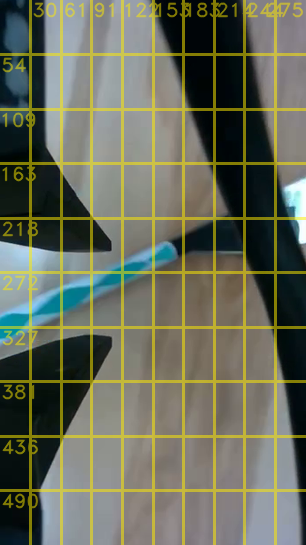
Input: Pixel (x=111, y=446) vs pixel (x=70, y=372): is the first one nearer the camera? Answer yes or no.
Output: no
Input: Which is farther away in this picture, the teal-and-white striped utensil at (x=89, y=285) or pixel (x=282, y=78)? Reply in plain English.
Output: Seen from the camera, of the teal-and-white striped utensil at (x=89, y=285) and pixel (x=282, y=78) the further one is the teal-and-white striped utensil at (x=89, y=285).
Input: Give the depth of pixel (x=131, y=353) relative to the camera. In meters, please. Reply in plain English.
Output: The z-distance from the camera to pixel (x=131, y=353) is 0.117 m.
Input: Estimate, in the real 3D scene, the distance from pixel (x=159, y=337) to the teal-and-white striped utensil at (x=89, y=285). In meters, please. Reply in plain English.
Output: distance from pixel (x=159, y=337) to the teal-and-white striped utensil at (x=89, y=285) is roughly 0.038 m
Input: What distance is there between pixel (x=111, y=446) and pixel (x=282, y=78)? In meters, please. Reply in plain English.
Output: The segment joining pixel (x=111, y=446) and pixel (x=282, y=78) has a length of 0.153 m.
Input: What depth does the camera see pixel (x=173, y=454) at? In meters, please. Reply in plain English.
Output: Looking through the camera, pixel (x=173, y=454) is about 0.109 m away.
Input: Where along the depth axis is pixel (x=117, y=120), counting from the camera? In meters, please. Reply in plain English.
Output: Relative to the camera, pixel (x=117, y=120) sits at a depth of 0.123 m.
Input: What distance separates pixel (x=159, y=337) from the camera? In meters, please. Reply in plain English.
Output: Pixel (x=159, y=337) lies at roughly 0.112 m from the camera.
